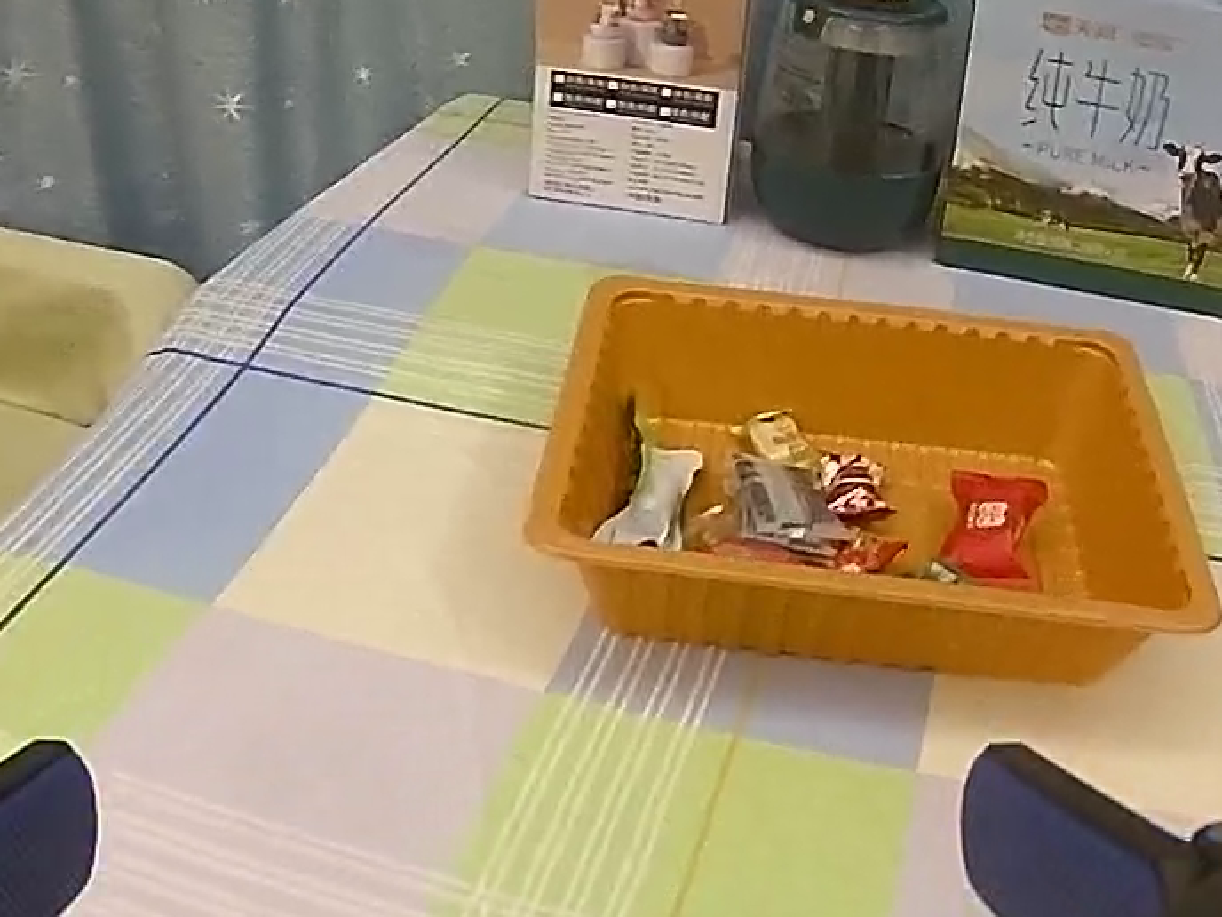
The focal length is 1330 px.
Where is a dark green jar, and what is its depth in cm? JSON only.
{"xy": [851, 109], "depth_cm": 78.9}
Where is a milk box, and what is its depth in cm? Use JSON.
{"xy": [1162, 135], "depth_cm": 73.6}
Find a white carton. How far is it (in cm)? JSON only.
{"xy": [647, 91], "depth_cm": 82.3}
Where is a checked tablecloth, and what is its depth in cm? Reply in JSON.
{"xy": [389, 660], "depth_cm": 52.0}
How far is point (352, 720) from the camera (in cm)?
49.0
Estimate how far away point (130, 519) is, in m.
0.584
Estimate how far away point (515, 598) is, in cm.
55.2
